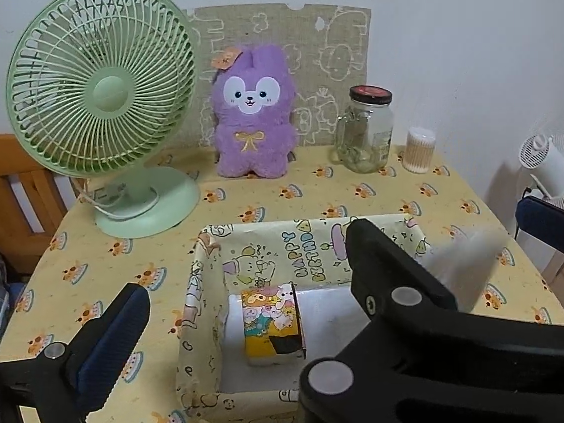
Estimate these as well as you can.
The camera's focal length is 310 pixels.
### How wide does the purple plush measure (centimetres)? No need to be exact. Format: JSON
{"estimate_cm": 12}

### Hey, which is nearer the camera, the purple plush or the green desk fan? Format: JSON
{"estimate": "green desk fan"}

### How far into the scene is the cartoon-print fabric basket, counting from the camera (centimetres)? No need to be exact. Format: JSON
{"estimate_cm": 28}

